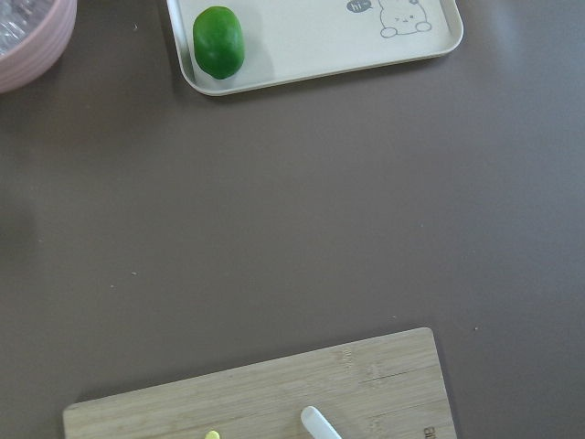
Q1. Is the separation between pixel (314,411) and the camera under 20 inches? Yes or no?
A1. Yes.

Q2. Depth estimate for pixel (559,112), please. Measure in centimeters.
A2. Approx. 46.7 centimeters.

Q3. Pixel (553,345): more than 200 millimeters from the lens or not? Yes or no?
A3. Yes.

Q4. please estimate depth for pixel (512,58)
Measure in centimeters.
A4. Approx. 47.4 centimeters.

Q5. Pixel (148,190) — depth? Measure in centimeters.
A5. Approx. 40.9 centimeters.

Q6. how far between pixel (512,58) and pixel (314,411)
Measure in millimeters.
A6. Approx. 427 millimeters.

